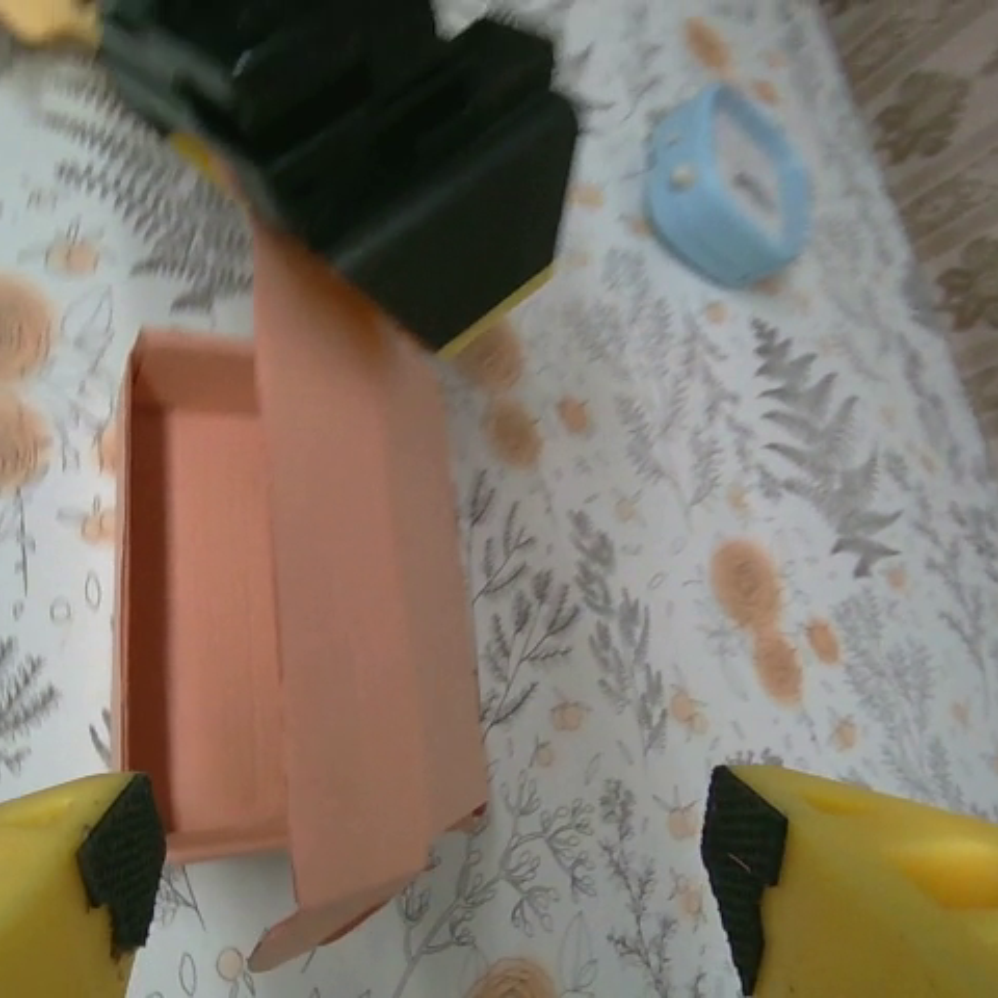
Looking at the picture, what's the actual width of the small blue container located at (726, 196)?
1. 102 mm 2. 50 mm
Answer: 1. 102 mm
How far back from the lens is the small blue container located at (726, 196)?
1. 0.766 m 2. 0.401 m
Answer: 2. 0.401 m
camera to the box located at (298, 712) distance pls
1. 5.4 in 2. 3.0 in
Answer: 1. 5.4 in
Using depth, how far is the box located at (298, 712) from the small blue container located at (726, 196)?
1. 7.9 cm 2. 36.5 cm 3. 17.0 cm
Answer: 2. 36.5 cm
